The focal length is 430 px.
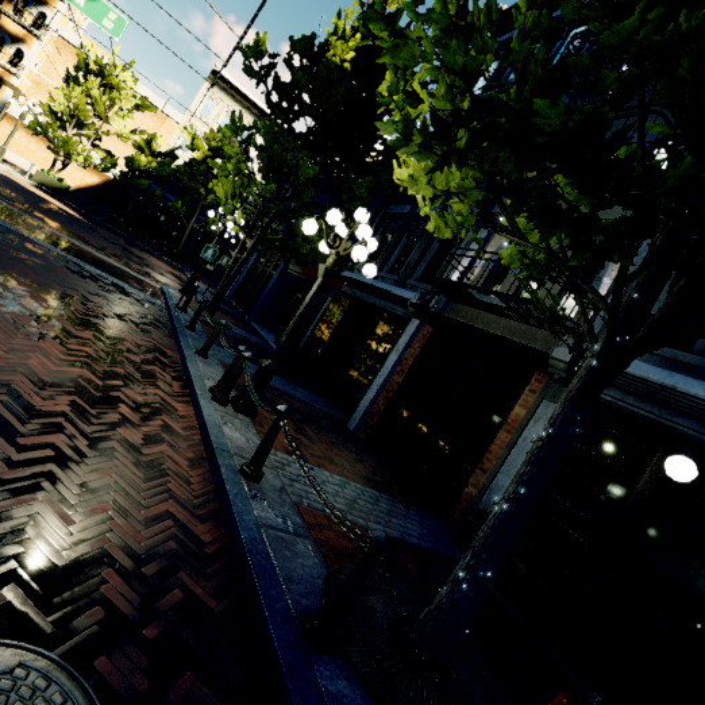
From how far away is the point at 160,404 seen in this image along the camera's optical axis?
5501 millimetres

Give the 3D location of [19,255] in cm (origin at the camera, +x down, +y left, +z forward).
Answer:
(-187, 642, 791)

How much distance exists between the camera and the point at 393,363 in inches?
411

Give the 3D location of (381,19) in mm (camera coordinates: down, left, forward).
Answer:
(-2779, -237, 3447)

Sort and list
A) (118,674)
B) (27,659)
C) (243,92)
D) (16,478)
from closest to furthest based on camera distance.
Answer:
(27,659) → (118,674) → (16,478) → (243,92)

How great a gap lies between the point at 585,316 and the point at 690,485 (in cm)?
310

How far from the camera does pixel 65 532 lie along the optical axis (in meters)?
2.77

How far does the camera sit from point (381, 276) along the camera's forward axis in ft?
43.9

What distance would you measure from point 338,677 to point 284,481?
251 cm

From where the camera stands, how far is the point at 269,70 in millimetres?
12978

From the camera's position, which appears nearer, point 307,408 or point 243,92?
point 307,408

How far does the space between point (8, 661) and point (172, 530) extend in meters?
1.50

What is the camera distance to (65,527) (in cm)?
281

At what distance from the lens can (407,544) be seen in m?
5.81

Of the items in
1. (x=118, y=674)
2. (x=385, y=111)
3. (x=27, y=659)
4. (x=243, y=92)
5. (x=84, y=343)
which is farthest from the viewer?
(x=243, y=92)

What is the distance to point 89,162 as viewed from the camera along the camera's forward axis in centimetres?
2192

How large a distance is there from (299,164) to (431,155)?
8997mm

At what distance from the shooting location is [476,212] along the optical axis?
11.1 metres

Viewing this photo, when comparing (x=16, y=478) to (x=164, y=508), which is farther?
(x=164, y=508)

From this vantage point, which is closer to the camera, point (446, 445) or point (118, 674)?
point (118, 674)

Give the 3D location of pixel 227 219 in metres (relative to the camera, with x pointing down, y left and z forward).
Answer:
(-4.91, 4.62, 15.39)

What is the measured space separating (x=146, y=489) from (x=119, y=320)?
523 centimetres

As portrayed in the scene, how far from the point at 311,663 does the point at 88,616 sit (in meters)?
1.37
